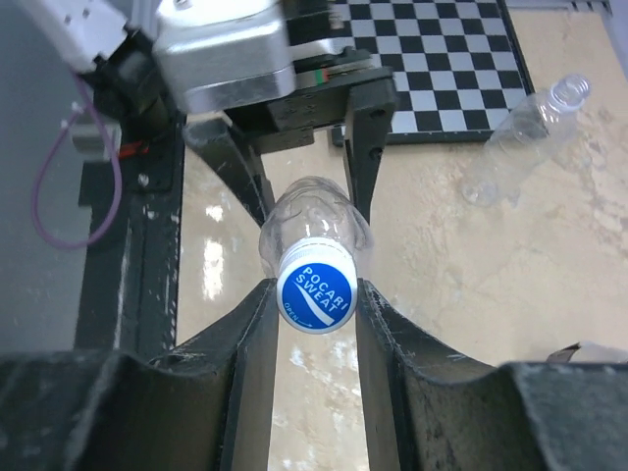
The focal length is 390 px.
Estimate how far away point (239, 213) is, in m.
0.50
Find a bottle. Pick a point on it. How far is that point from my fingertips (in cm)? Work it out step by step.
Where the fingertips would meet: at (318, 287), depth ~ 14.9 cm
Bottle: at (537, 128), depth ~ 38.2 cm
Ahead = object depth - fingertip depth = 38.2 - 14.9 = 23.3 cm
Right of the fingertips ~ 21.7 cm
Down from the fingertips ~ -13.1 cm
Distance = sqrt(ahead**2 + right**2 + down**2) = sqrt(23.3**2 + 21.7**2 + (-13.1)**2) = 34.4 cm
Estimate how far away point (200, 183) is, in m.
0.52
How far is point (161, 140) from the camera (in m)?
0.52
